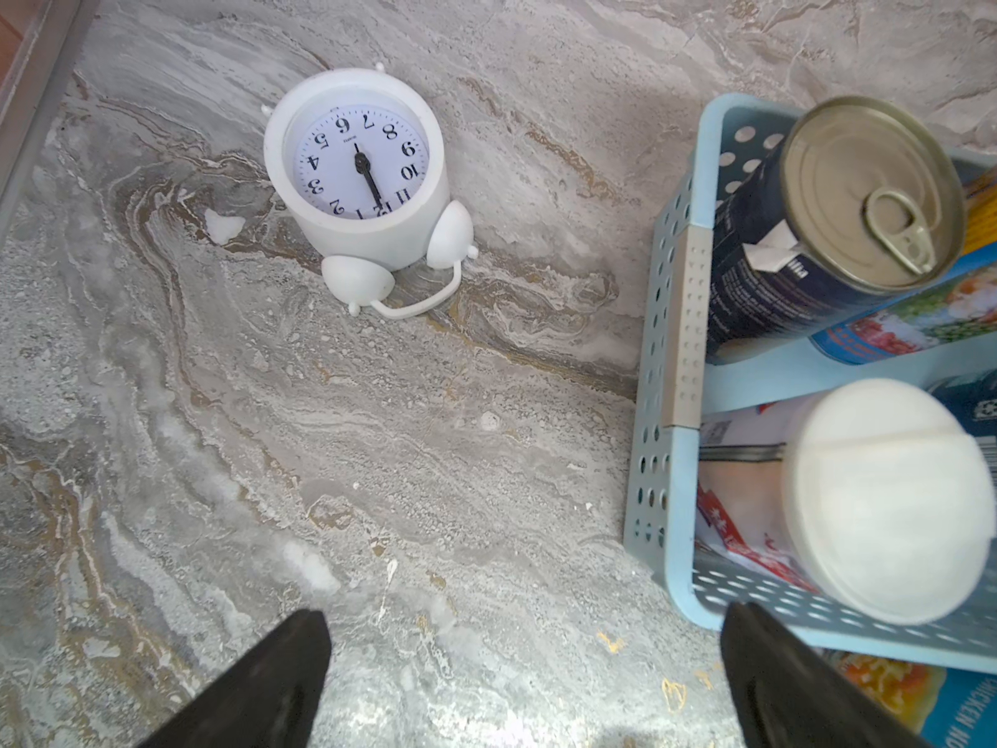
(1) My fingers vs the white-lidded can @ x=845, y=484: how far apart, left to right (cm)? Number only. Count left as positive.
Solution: -9.1
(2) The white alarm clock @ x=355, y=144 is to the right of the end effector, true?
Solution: no
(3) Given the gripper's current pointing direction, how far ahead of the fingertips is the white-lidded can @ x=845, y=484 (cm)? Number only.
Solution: 3.2
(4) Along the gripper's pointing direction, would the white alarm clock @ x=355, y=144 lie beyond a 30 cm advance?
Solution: no
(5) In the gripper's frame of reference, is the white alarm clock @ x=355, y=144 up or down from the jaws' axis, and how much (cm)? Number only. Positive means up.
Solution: 9.3
